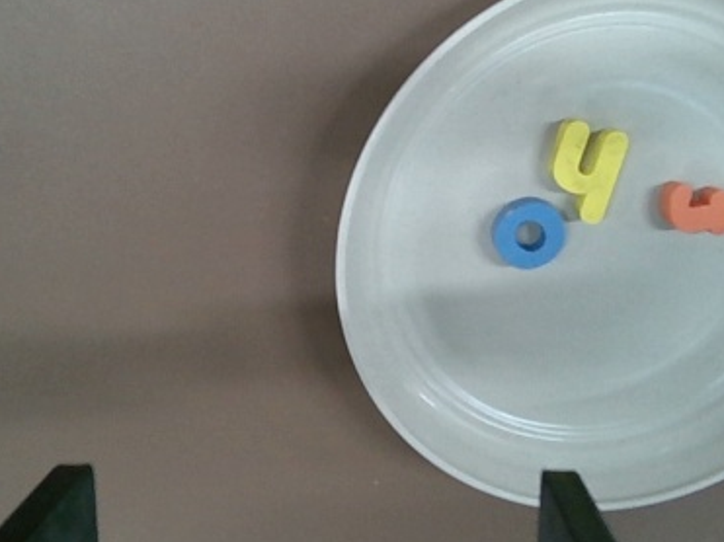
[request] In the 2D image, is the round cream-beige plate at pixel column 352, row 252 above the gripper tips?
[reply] Yes.
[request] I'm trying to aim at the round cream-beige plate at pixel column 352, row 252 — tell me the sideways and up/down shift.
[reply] Right: 0.005 m and up: 0.036 m.
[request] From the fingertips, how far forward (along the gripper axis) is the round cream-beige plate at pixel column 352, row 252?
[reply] 0.093 m.
